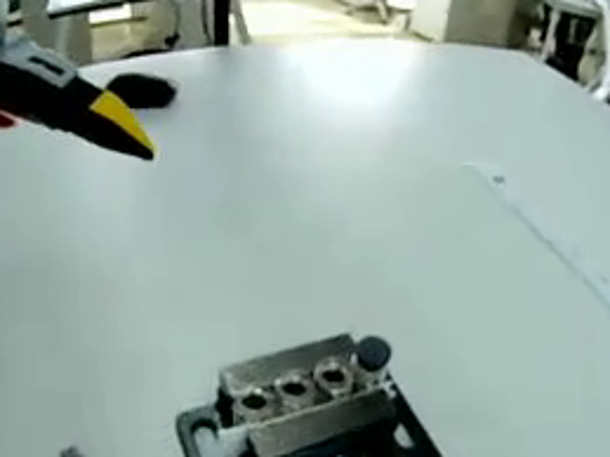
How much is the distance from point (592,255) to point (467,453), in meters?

about 0.299 m

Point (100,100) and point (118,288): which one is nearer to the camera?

point (100,100)

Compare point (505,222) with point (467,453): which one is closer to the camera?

point (467,453)

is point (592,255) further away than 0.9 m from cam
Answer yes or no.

no

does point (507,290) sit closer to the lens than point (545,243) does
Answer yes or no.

yes

